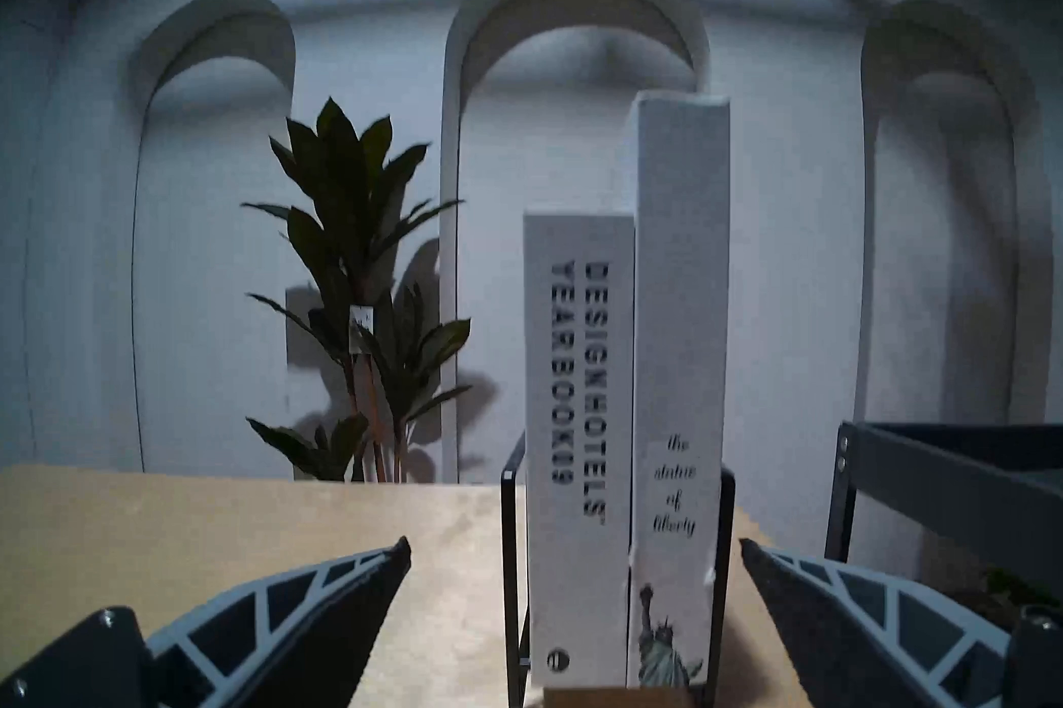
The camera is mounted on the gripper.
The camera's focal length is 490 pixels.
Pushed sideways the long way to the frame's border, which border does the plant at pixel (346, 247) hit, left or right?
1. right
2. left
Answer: 1
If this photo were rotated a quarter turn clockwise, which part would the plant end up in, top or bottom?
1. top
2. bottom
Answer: 1
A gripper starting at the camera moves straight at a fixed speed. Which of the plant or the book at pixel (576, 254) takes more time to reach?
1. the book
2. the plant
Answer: 2
